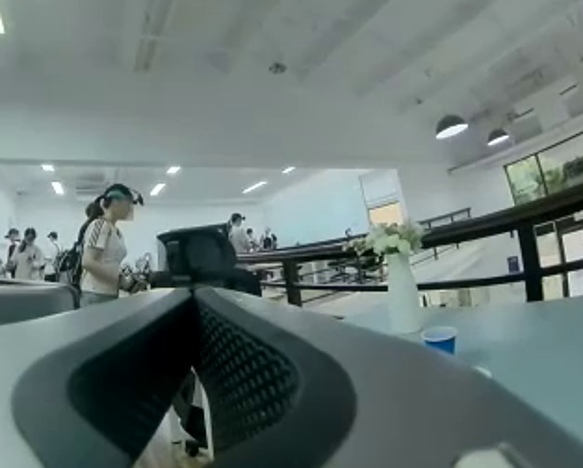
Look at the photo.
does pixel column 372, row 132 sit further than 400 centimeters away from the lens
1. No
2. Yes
2
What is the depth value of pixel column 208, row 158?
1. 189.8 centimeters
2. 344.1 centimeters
2
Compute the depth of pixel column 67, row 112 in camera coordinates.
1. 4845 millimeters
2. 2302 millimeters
2
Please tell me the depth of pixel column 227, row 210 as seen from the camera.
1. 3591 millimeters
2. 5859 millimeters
2
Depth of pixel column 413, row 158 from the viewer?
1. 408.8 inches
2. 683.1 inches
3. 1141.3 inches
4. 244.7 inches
4
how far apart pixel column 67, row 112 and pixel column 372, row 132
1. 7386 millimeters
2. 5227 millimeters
2
